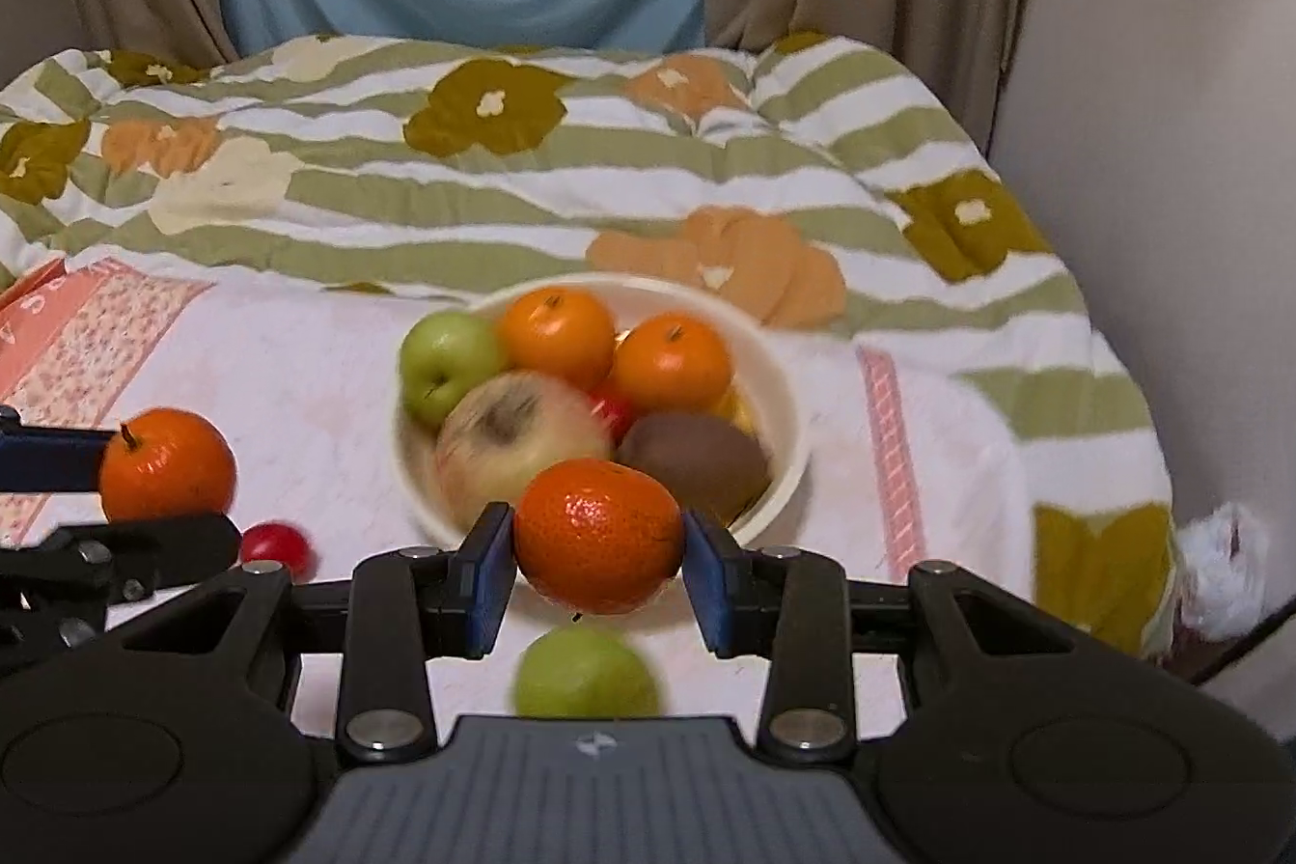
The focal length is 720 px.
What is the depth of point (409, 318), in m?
0.439
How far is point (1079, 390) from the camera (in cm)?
56.7
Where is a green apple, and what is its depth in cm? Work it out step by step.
Pixel: (451, 350)
Opposite edges: (402, 398), (488, 321)
Size in the image = √((488 − 402)² + (398 − 321)²) = 115 px
Actual size ≈ 5.4 cm
Depth = focal length × actual size / size in the image = 720 × 5.4 / 115 = 33.8 cm
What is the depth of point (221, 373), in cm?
40.0
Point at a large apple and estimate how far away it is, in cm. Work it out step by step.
Pixel: (521, 424)
Opposite edges: (437, 476), (589, 399)
Size in the image = √((589 − 437)² + (476 − 399)²) = 170 px
Actual size ≈ 6.9 cm
Depth = focal length × actual size / size in the image = 720 × 6.9 / 170 = 29.2 cm
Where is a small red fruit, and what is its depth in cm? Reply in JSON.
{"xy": [269, 542], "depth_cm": 28.5}
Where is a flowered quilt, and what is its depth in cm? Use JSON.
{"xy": [800, 181], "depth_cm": 84.5}
